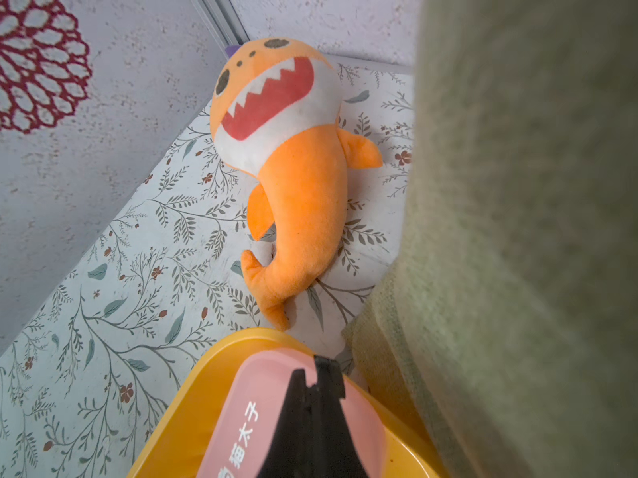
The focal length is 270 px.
Of the point at (334, 55) and the point at (159, 449), the camera is farther from the point at (334, 55).
The distance separating the point at (316, 318) and the point at (359, 226) is roughly 8.0 cm.
Weighing the point at (77, 415) against the point at (6, 116) for camera distance, the nearer is the point at (77, 415).
The point at (334, 55) and the point at (159, 449) sit about 41.2 cm from each other.
The distance from the camera to the point at (106, 349) is 26.7 cm.
